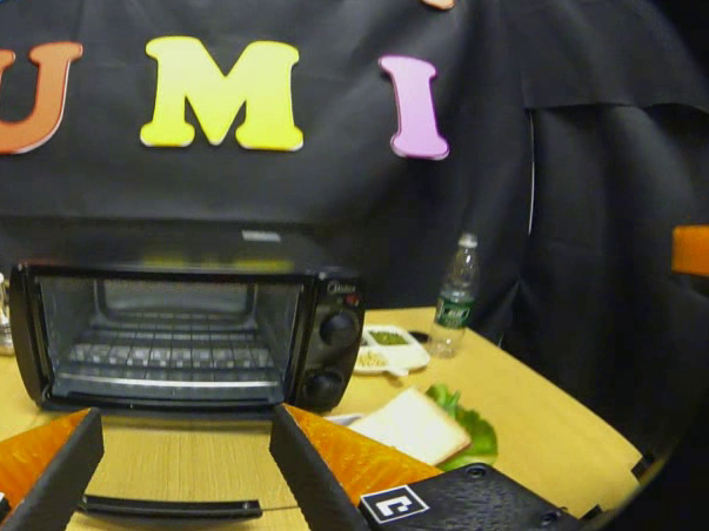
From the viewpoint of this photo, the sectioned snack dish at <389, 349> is 53.4 centimetres away.
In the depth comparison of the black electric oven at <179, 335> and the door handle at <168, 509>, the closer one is the door handle.
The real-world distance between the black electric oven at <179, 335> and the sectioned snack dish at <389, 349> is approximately 29.4 centimetres.
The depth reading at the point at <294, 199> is 72.3 centimetres.
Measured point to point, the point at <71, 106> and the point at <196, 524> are 77.2 centimetres apart.
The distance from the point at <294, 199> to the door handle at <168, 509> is 63.6 centimetres.
